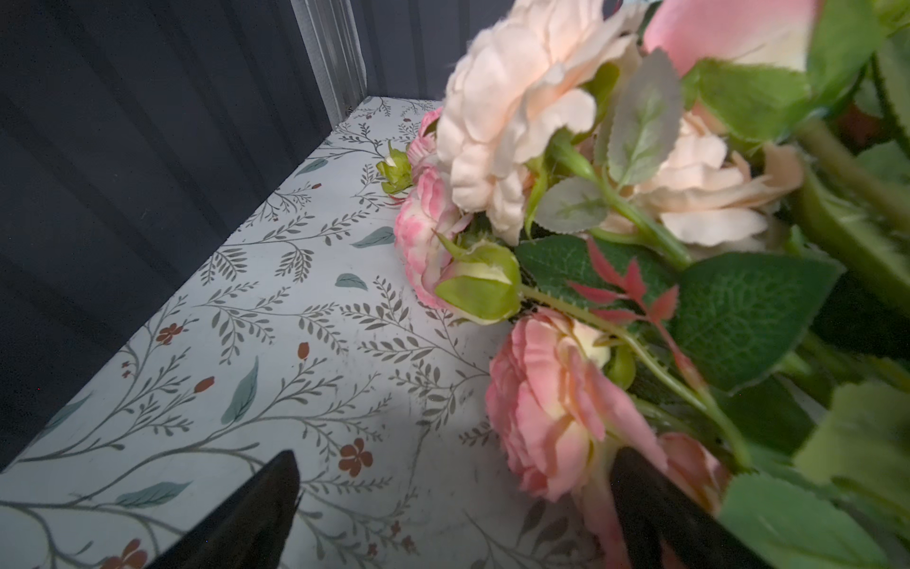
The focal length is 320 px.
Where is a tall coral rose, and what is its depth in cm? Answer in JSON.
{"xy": [513, 93], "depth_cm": 8.4}
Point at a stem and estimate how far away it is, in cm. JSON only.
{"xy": [813, 135], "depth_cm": 8.5}
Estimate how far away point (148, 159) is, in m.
0.231
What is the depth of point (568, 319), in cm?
9.7
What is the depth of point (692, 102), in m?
0.095
